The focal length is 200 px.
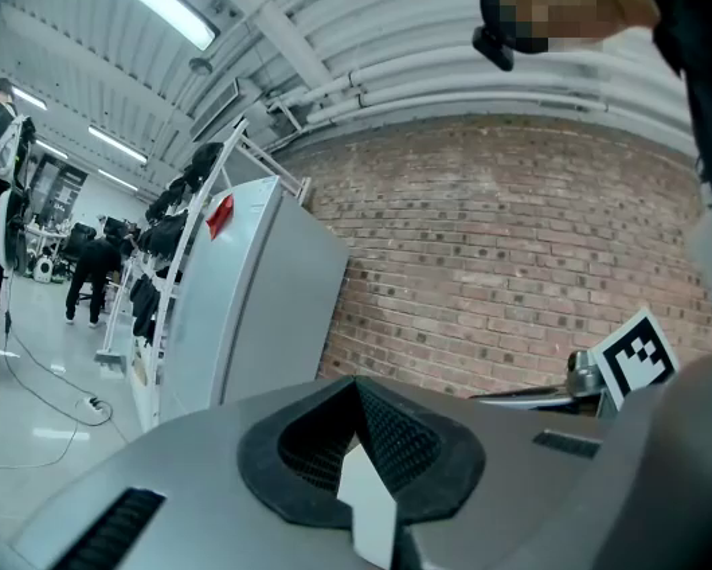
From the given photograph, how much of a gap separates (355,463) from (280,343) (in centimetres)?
46.2

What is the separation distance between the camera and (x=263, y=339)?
629mm

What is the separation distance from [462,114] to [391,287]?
120.7 cm

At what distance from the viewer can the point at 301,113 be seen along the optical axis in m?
1.310

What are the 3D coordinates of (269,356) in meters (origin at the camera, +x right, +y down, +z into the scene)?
(-0.303, 0.254, 0.660)

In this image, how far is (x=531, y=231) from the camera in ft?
2.294

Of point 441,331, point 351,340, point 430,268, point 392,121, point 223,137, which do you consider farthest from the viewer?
point 223,137

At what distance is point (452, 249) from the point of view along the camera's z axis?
848mm

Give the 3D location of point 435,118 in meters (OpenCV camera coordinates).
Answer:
(0.530, -1.085, 1.056)

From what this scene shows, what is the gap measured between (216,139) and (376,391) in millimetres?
2640

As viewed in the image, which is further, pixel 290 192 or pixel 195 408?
pixel 290 192

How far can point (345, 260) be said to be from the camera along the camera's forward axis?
3.241 feet

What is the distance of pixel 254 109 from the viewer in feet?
4.137

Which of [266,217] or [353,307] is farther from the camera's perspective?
[353,307]

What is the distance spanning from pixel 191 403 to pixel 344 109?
1.769 m

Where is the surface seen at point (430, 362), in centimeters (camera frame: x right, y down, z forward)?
(30.6, 31.8, 78.2)

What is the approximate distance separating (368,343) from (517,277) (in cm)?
70.0

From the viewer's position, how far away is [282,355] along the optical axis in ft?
2.356

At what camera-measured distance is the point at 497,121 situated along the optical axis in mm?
858

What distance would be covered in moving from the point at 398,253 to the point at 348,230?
0.340 metres

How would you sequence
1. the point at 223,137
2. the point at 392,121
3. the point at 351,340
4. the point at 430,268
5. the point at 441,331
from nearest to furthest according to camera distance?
the point at 441,331
the point at 430,268
the point at 351,340
the point at 392,121
the point at 223,137

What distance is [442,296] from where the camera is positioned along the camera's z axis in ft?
2.705

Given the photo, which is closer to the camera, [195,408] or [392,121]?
[195,408]
